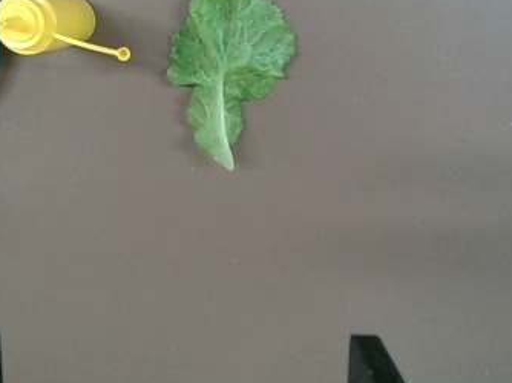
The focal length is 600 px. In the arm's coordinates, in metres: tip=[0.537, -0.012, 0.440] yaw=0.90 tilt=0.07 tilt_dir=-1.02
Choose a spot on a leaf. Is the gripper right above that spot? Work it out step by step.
Leaf: pixel (235, 42)
Spot straight below the gripper: (214, 117)
Offset right in the picture ≈ 0.021 m
Offset up in the picture ≈ 0.072 m
Picture right, in the arm's axes = (cos(yaw), sin(yaw)) = (cos(0.90), sin(0.90)) = (0.622, 0.783)
Picture up, in the arm's axes = (-sin(yaw), cos(yaw)) = (-0.783, 0.622)
Move = offset right × picture right + offset up × picture up = 0.021 × (0.622, 0.783) + 0.072 × (-0.783, 0.622) = (-0.043, 0.061) m
Target = tip + move = (0.537, -0.012) + (-0.043, 0.061) = (0.494, 0.049) m
Length of the move = √((-0.043)² + 0.061²) = 0.075 m
Lined up (within 0.02 m)? 0.075 ≥ 0.02, so no
